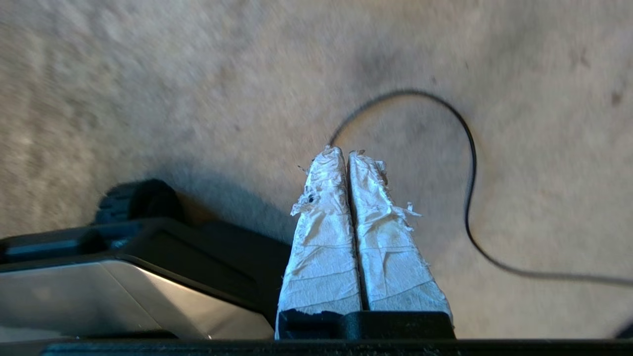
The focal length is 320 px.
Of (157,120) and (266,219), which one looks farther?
(266,219)

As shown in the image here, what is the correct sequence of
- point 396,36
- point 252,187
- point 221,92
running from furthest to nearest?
point 252,187 > point 221,92 > point 396,36

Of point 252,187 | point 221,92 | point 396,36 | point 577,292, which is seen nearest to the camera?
point 396,36

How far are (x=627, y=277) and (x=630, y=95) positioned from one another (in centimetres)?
34.8

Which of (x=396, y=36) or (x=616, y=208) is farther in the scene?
(x=616, y=208)

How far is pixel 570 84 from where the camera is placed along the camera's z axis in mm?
438

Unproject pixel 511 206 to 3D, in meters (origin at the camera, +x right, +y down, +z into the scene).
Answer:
(0.323, 0.044, 0.520)

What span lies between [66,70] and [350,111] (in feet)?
1.407

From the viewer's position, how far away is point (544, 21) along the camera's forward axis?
1.339ft

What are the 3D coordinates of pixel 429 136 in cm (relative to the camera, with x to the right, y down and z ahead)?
(17.0, -6.5, 47.7)

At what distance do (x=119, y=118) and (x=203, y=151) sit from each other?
5.45 inches

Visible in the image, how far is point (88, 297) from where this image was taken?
31.4 centimetres

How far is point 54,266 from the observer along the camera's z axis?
0.301 m

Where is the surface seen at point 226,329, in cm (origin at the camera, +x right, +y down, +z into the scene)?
(-9.4, 15.7, 33.2)

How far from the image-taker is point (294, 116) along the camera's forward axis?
0.479 m

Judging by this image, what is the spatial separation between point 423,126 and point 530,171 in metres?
0.191

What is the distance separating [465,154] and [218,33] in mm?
401

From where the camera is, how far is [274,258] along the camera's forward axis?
1.443 feet

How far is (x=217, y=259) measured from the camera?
0.357 meters

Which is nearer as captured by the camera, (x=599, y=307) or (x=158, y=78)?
(x=158, y=78)

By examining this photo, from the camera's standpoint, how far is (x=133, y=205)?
0.440 meters

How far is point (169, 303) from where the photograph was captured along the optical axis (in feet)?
1.029

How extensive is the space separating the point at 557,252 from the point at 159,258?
0.633 metres
